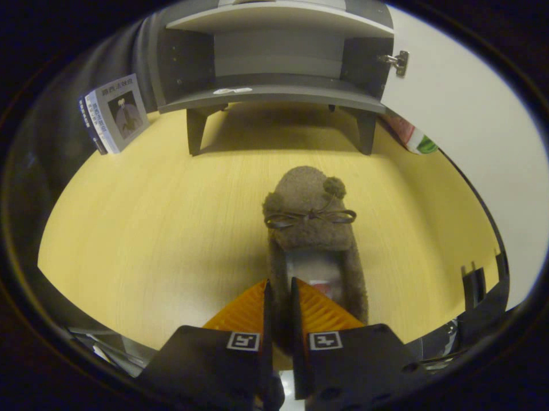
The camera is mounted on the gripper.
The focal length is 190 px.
- Tell me the distance from the camera to the spot at (x=339, y=80). Report lengths in centimetres. Digits only.
= 38.3
- Work out how far the spot at (x=355, y=125) is from the camera's viewpoint. Report lengths in centimetres. Digits only.
= 39.6
- Measure how far the spot at (x=204, y=269) and the spot at (x=415, y=235) are from each other. Report lengths in centimetres. Digits only.
= 28.1
- What distance is the spot at (x=238, y=259) from the camera at? Report lengths in centimetres. Digits only.
= 19.9
- Which is at less depth: the spot at (x=402, y=105) or the spot at (x=415, y=235)?
= spot at (x=402, y=105)
